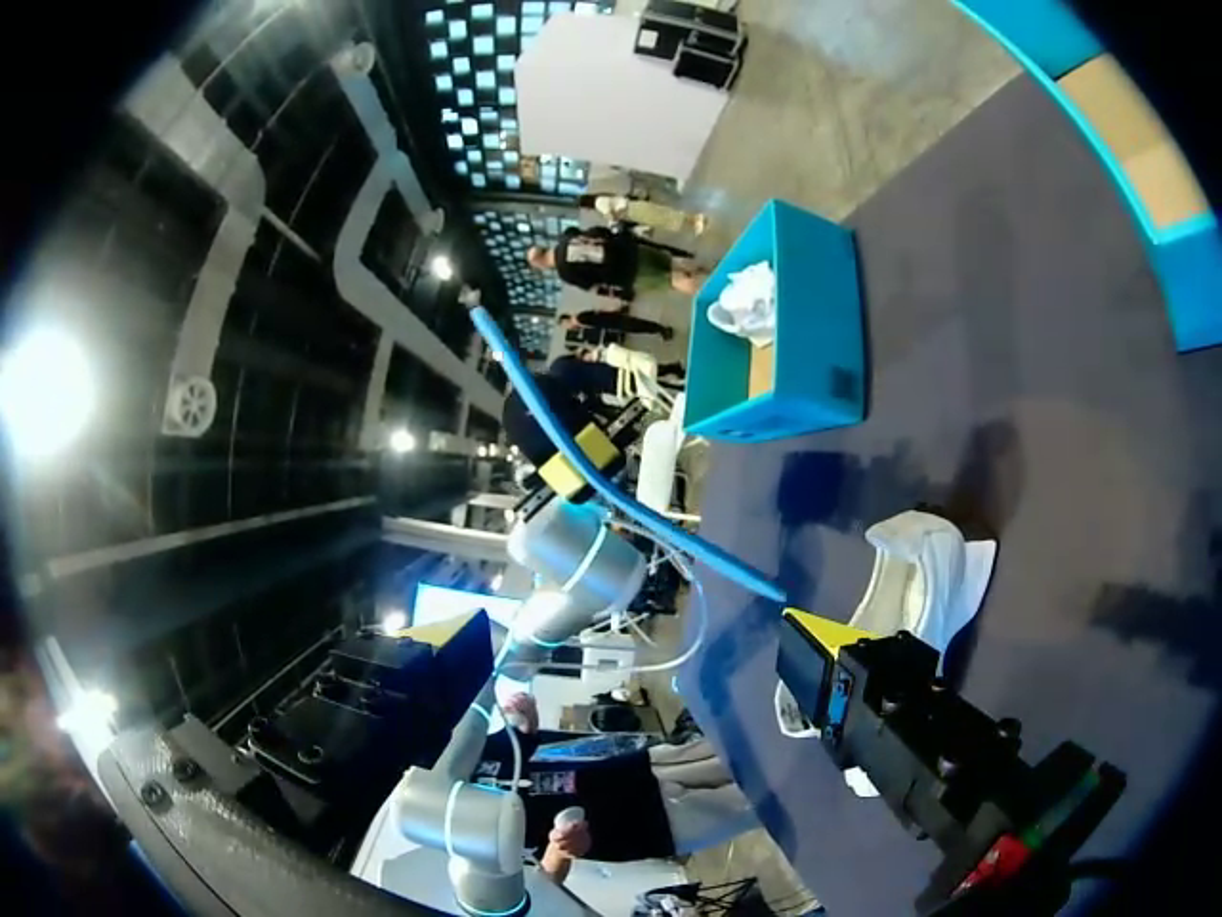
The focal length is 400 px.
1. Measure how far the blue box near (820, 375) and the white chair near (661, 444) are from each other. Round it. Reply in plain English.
They're about 141 cm apart.
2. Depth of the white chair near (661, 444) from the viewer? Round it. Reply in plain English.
184 cm.
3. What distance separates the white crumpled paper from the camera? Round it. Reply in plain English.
It's roughly 61 cm from the lens.
